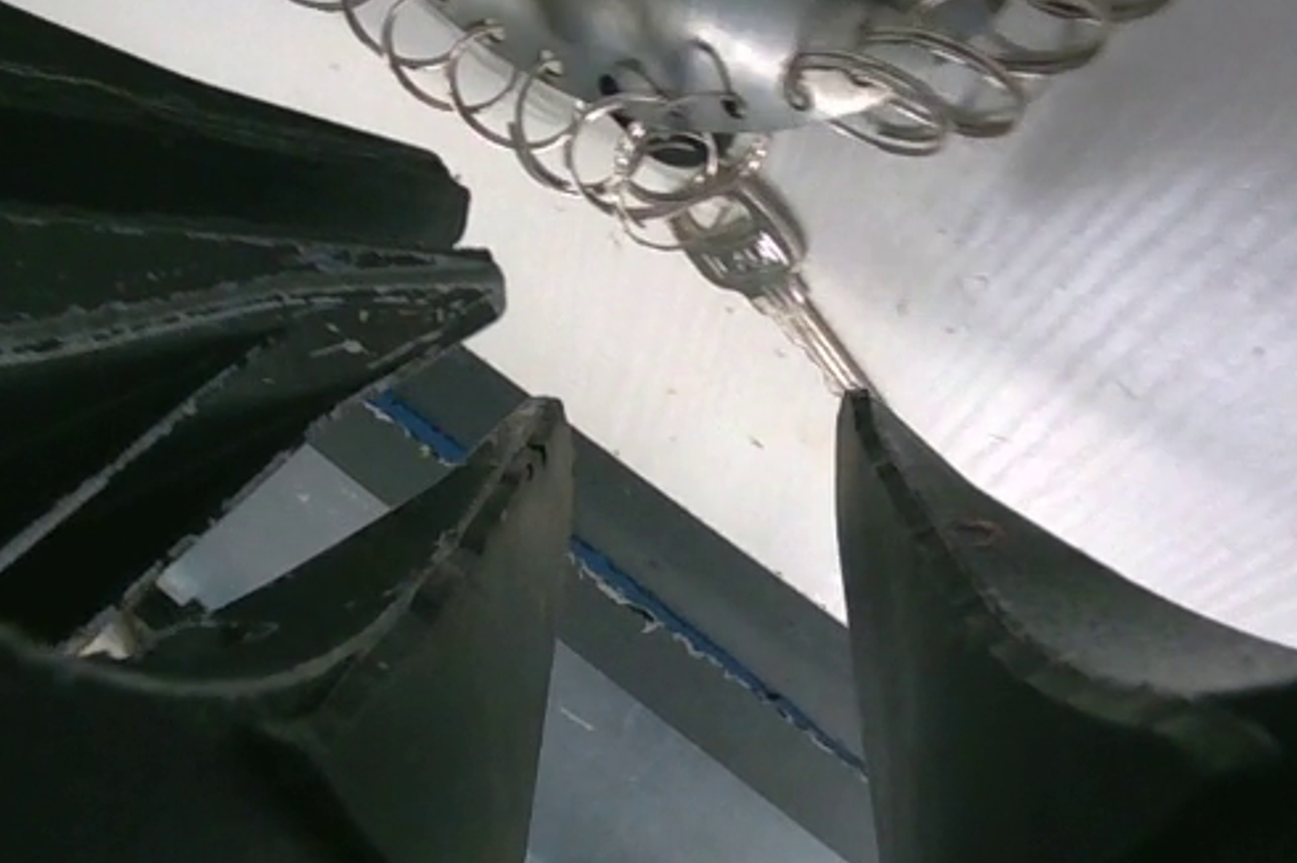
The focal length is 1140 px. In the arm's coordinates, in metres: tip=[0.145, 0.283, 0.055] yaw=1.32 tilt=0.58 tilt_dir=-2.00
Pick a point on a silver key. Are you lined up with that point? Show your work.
Silver key: pixel (745, 247)
Spot straight below the gripper: (829, 234)
Error right in the image ≈ -0.014 m
Error up in the image ≈ -0.010 m
Image right, in the arm's axes = (cos(yaw), sin(yaw)) = (cos(1.32), sin(1.32)) = (0.248, 0.969)
Image up, in the arm's axes = (-sin(yaw), cos(yaw)) = (-0.969, 0.248)
Move = error right × image right + error up × image up = -0.014 × (0.248, 0.969) + (-0.010) × (-0.969, 0.248) = (0.006, -0.016) m
Target = tip + move = (0.145, 0.283) + (0.006, -0.016) = (0.151, 0.267) m
Length of the move = √(0.006² + (-0.016)²) = 0.017 m
Lined up (within 0.02 m)? 0.017 < 0.02, so yes
